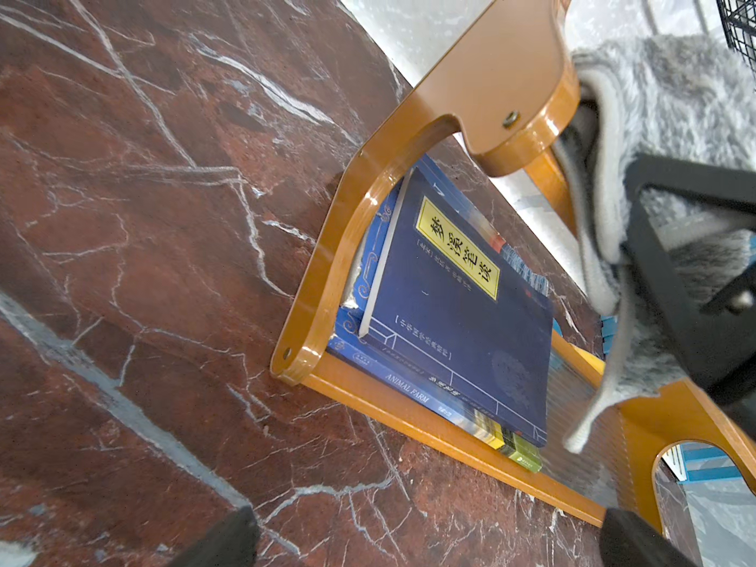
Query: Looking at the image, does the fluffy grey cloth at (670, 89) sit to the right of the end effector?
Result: Yes.
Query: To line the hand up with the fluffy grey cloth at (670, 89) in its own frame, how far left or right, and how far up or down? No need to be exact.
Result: It's 9 cm to the right and 10 cm up.
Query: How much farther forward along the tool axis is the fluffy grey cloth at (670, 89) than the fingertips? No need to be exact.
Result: The fluffy grey cloth at (670, 89): 9 cm.
